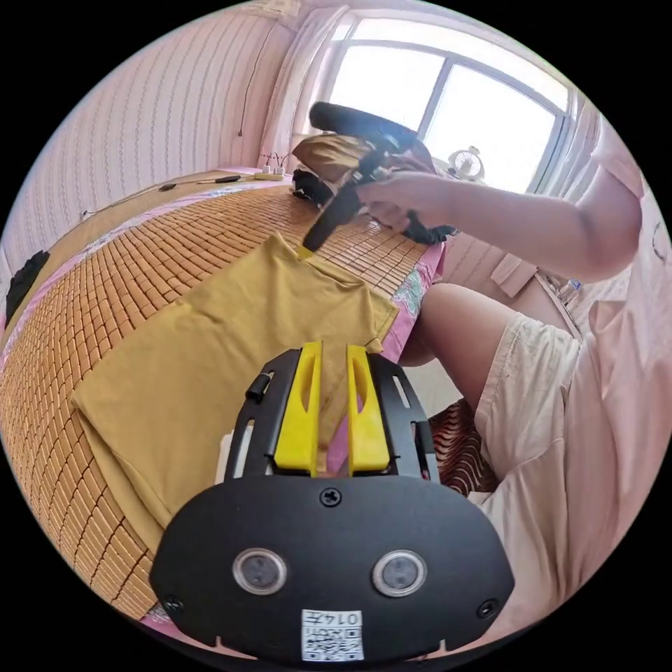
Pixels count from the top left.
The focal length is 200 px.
the spot at pixel (269, 186) vs the spot at pixel (194, 435) closest: the spot at pixel (194, 435)
depth to the spot at pixel (470, 423): 262 millimetres
less depth (the spot at pixel (199, 410) vs the spot at pixel (472, 392)): the spot at pixel (199, 410)
the spot at pixel (232, 198) camera range: 572 millimetres
spatial distance the spot at pixel (269, 186) to the spot at pixel (199, 410): 1032 millimetres
